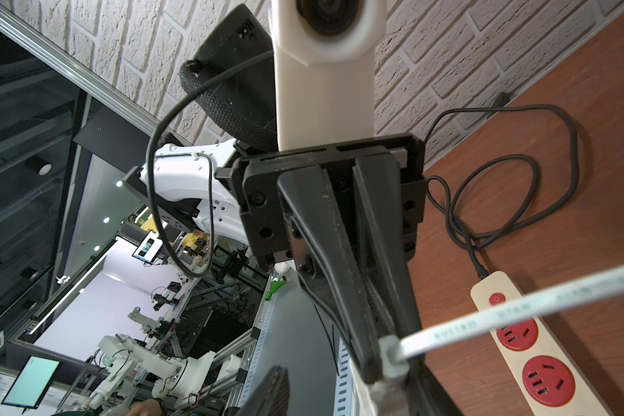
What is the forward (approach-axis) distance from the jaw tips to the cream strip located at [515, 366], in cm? 10.3 cm
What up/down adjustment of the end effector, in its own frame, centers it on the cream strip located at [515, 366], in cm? down by 12.4 cm
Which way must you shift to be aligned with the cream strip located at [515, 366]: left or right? right
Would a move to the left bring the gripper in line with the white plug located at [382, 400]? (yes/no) no
